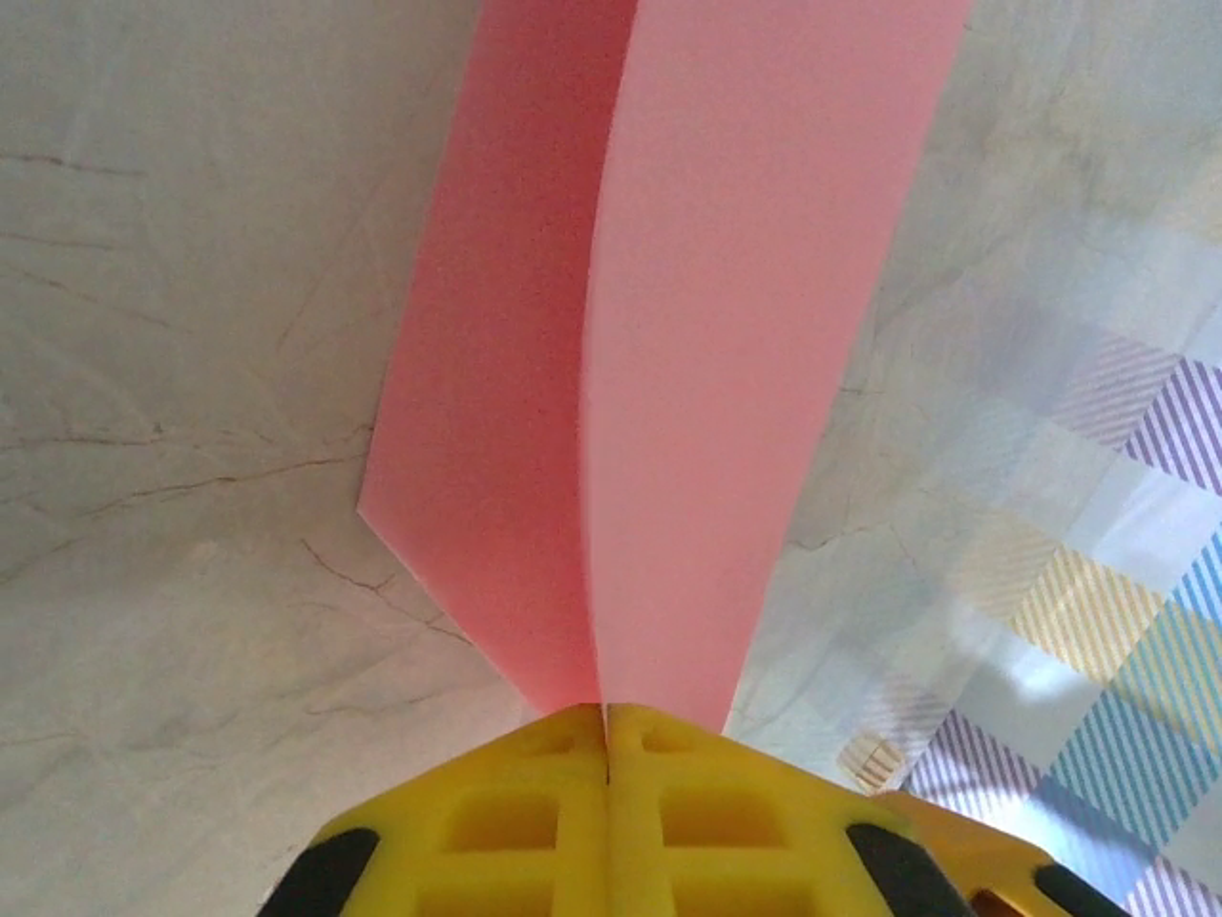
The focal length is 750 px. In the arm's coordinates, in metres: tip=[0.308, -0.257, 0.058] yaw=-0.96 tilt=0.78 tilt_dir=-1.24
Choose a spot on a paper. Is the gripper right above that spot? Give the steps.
Paper: pixel (764, 287)
Spot straight below the gripper: (543, 686)
Error right in the image: about 0.071 m
Error up in the image: about 0.028 m
Image right, in the arm's axes = (cos(yaw), sin(yaw)) = (cos(-0.96), sin(-0.96)) = (0.574, -0.819)
Image up, in the arm's axes = (-sin(yaw), cos(yaw)) = (0.819, 0.574)
Move = error right * image right + error up * image up = 0.071 * (0.574, -0.819) + 0.028 * (0.819, 0.574) = (0.064, -0.042) m
New position = tip + move = (0.308, -0.257) + (0.064, -0.042) = (0.372, -0.299) m
Distance to move = sqrt(0.064^2 + (-0.042)^2) = 0.077 m
Lined up (within 0.02 m)? 0.077 >= 0.02, so no
